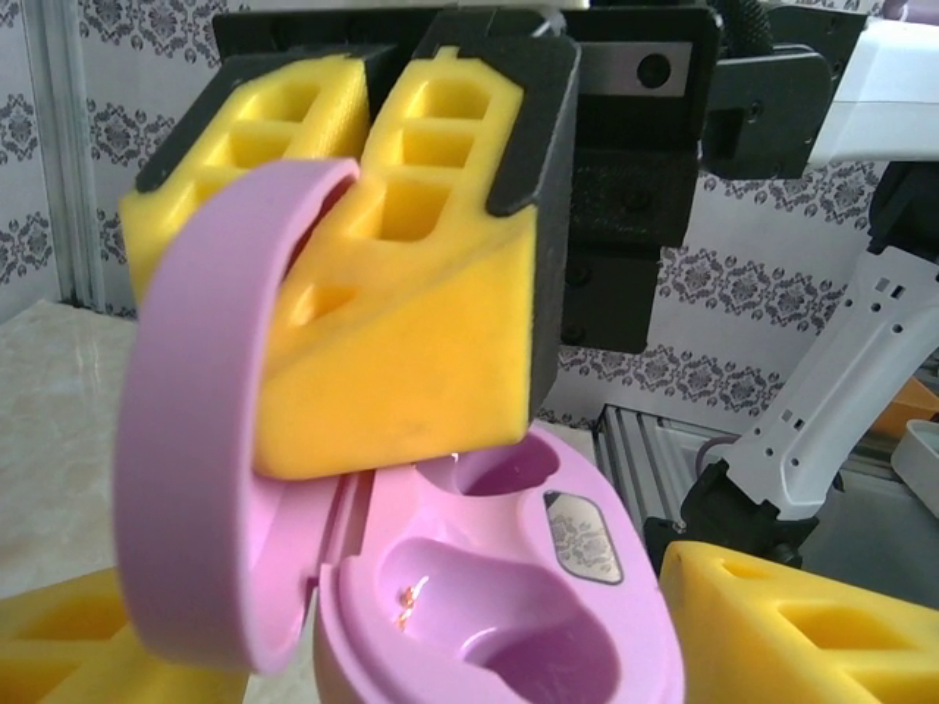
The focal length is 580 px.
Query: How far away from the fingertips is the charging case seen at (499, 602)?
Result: I'd put it at 1.1 inches.
